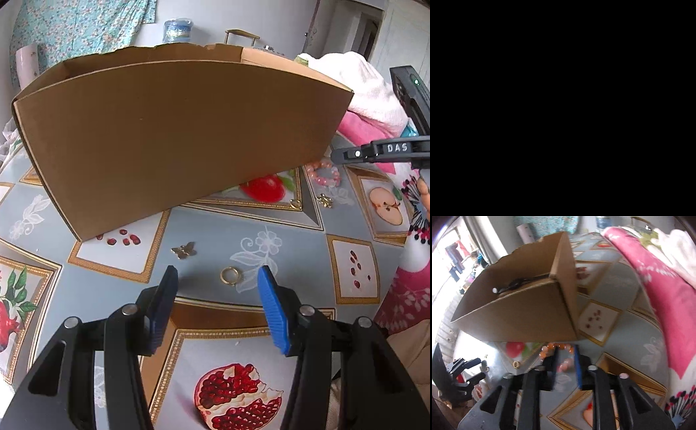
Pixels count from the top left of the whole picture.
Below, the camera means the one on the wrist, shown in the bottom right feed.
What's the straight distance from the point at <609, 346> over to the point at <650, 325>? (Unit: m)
It comes to 0.076 m.

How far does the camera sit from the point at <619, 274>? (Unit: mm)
Looks like 177 mm.

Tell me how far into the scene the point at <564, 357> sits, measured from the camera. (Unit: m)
Depth: 0.138 m.

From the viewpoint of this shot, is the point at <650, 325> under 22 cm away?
yes

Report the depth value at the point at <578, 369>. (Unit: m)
About 0.083 m.

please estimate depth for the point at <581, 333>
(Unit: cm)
14.8 cm or so.

